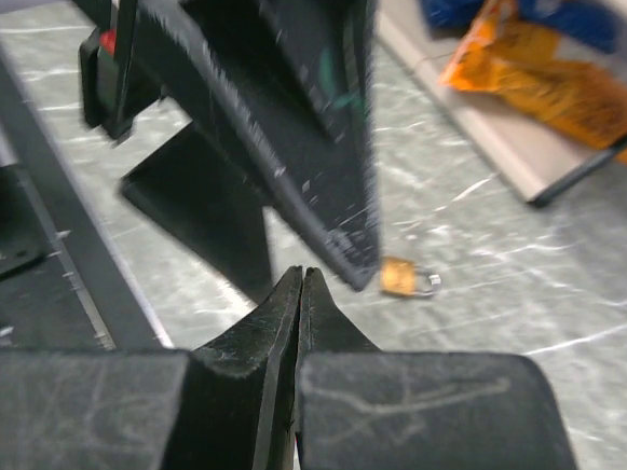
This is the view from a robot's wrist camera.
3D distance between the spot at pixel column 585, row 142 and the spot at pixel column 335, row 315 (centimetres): 54.3
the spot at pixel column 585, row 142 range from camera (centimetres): 51.1
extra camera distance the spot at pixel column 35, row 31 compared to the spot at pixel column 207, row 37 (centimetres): 41.9
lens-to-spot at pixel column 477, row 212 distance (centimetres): 47.7
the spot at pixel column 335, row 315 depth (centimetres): 10.1
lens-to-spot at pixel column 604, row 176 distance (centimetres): 53.8
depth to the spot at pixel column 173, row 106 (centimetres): 48.6
